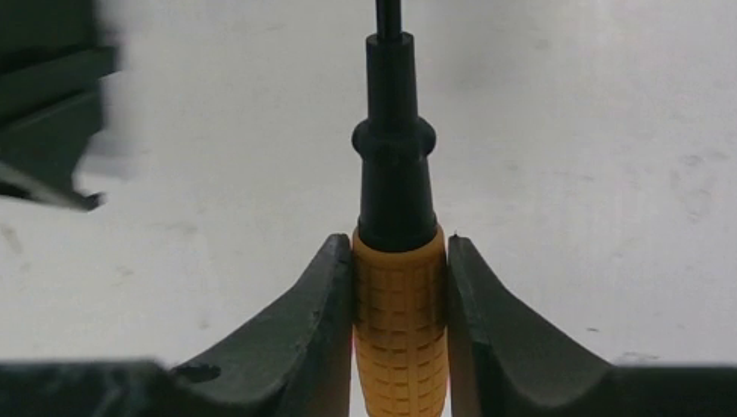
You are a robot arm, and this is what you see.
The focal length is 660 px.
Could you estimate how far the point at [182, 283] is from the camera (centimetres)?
Around 31.2 centimetres.
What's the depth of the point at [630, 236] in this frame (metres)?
The depth is 0.264 metres.
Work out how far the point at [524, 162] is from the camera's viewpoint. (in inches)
10.2 inches from the camera.
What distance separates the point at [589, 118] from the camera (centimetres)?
24.7 centimetres or so.
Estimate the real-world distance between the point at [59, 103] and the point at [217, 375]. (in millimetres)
About 207 millimetres apart.
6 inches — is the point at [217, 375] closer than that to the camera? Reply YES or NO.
YES.
